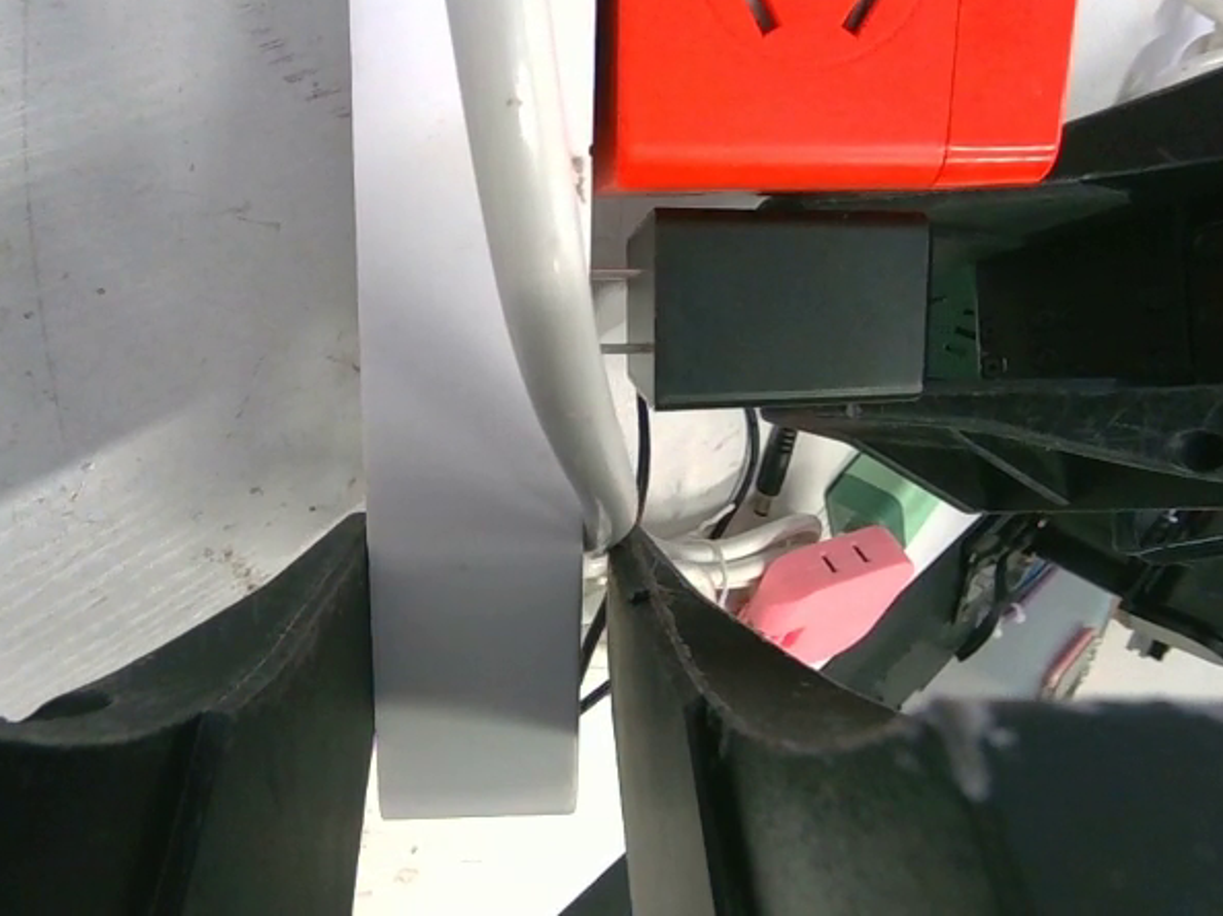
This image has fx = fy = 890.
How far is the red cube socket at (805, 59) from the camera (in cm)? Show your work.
Actual size ≈ 5.5 cm
Endpoints: (600, 59), (1067, 59)
Size in pixels = 1067 − 600 = 467 px
Depth = focal length × actual size / size in pixels = 890 × 5.5 / 467 = 10.5 cm
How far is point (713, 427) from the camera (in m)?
0.29
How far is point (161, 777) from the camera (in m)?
0.06
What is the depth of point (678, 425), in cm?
27.3
